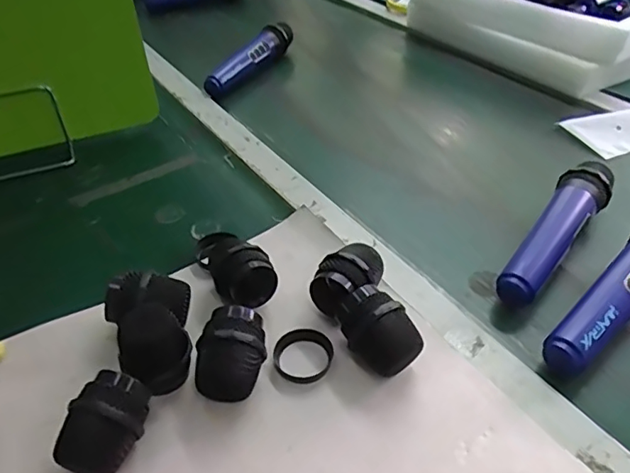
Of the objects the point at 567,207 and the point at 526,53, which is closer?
the point at 567,207

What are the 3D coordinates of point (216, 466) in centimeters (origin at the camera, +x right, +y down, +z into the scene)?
(-6.4, 14.8, 34.3)

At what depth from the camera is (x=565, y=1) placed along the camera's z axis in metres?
0.793

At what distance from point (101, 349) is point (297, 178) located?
27.0 centimetres

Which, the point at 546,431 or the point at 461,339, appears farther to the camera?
the point at 461,339

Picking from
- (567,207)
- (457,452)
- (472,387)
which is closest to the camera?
(457,452)

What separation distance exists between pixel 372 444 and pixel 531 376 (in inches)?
5.13

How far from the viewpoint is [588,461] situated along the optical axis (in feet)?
1.109

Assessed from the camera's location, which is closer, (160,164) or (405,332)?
(405,332)

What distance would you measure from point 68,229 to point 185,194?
125 mm

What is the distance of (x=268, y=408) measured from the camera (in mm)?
373

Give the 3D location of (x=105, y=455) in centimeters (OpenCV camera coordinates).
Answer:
(-13.0, 13.5, 33.0)

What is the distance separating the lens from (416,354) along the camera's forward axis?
381 mm

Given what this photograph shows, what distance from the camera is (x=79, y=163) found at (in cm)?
63.5

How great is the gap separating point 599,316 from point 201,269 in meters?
0.332

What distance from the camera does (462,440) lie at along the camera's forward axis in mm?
349

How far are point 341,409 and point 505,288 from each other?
0.560 feet

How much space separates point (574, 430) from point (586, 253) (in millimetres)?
242

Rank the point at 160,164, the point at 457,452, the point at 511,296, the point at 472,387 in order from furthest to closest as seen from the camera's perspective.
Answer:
the point at 160,164 → the point at 511,296 → the point at 472,387 → the point at 457,452

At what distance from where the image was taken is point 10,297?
492 mm

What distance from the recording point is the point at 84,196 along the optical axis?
0.583 meters

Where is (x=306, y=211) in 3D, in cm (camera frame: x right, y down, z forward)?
(-0.9, -2.5, 52.5)

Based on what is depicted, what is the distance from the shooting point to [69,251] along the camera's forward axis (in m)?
0.538
